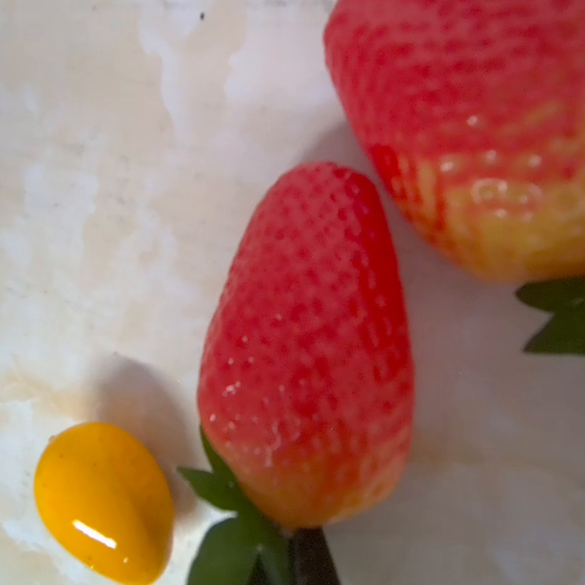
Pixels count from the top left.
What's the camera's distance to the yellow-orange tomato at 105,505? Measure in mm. It's 93 mm away.
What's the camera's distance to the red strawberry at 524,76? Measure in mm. It's 55 mm away.
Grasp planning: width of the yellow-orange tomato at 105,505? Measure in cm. Best guess: 3.6 cm.
